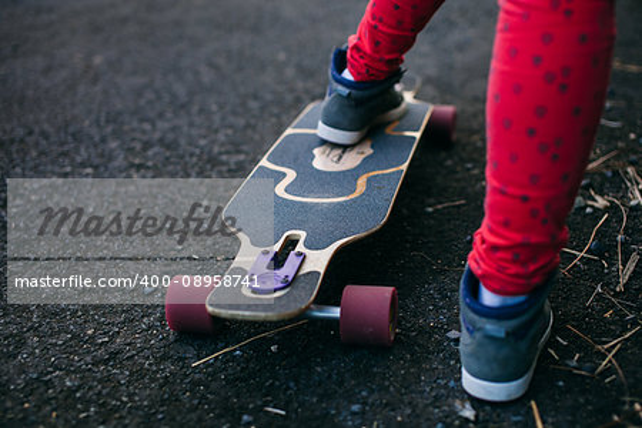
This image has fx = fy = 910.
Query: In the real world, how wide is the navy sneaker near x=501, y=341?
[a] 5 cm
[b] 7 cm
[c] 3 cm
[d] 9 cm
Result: d
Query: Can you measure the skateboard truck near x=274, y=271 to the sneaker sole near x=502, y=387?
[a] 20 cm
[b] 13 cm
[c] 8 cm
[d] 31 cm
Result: d
